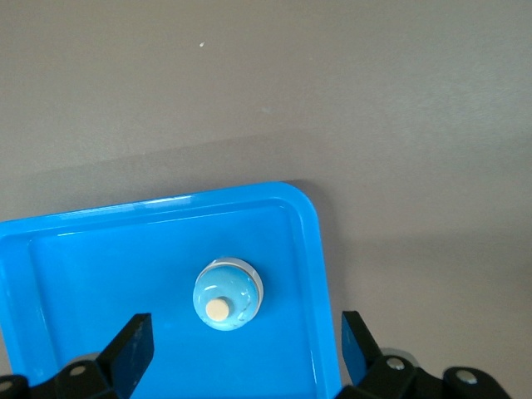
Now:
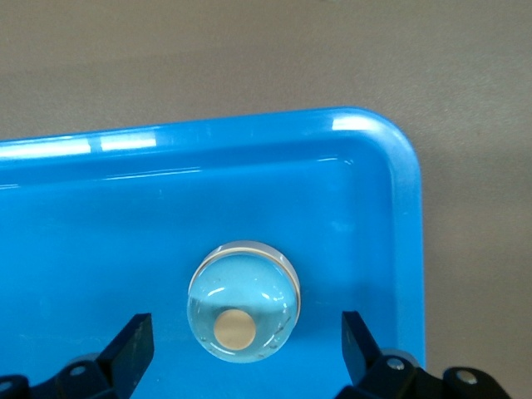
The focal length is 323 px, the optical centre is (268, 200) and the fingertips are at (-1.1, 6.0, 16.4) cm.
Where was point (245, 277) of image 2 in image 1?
[224, 280]
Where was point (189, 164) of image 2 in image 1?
[195, 212]
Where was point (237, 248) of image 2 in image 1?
[222, 262]
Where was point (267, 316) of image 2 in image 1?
[236, 302]
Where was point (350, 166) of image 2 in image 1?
[285, 210]
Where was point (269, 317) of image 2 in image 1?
[238, 303]
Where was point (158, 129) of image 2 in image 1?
[173, 198]
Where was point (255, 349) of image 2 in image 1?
[230, 321]
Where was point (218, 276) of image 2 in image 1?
[209, 279]
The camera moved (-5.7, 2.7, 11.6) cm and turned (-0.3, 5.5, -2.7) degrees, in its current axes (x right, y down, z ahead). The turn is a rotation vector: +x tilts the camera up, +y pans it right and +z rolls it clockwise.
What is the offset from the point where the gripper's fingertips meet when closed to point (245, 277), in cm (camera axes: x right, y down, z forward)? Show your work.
Match in image 1: (224, 280)
Lens distortion: small
Corrected for the turn = (224, 280) rotated by (0.3, -5.5, 2.7) degrees = (188, 277)
Parallax in x = 188 - 245 = -57 px
Pixels from centre = 188 - 268 = -80 px
Depth = (focal length * move right - pixels from centre * move ahead) / parallax = (323 * (-5.7) - (-80) * 11.6) / (-57) = (-1841.1 - (-928)) / (-57) = -913.1 / (-57) = 16.0 cm
Right of the camera = (x - centre x) * depth / focal length = (245 - 268) * 16.0 / 323 = -1.1 cm
Down from the camera = (y - centre y) * depth / focal length = (277 - 200) * 16.0 / 323 = 3.8 cm
Offset = (right, down, depth) - fingertips = (-1.1, 3.8, 16.0) - (-1.1, 6.0, 16.4) = (0.0, -2.2, -0.4) cm
Between the fingers? no
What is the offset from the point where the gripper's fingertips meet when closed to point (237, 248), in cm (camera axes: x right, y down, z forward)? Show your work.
Match in image 1: (222, 262)
Lens distortion: small
Corrected for the turn = (222, 262) rotated by (0.3, -5.5, 2.7) degrees = (187, 258)
Parallax in x = 187 - 237 = -50 px
Pixels from centre = 187 - 268 = -81 px
Depth = (focal length * move right - pixels from centre * move ahead) / parallax = (323 * (-5.7) - (-81) * 11.6) / (-50) = (-1841.1 - (-939.6)) / (-50) = -901.5 / (-50) = 18.0 cm
Right of the camera = (x - centre x) * depth / focal length = (237 - 268) * 18.0 / 323 = -1.7 cm
Down from the camera = (y - centre y) * depth / focal length = (248 - 200) * 18.0 / 323 = 2.7 cm
Offset = (right, down, depth) - fingertips = (-1.7, 2.7, 18.0) - (-1.1, 6.0, 16.4) = (-0.6, -3.3, 1.6) cm
Between the fingers? no
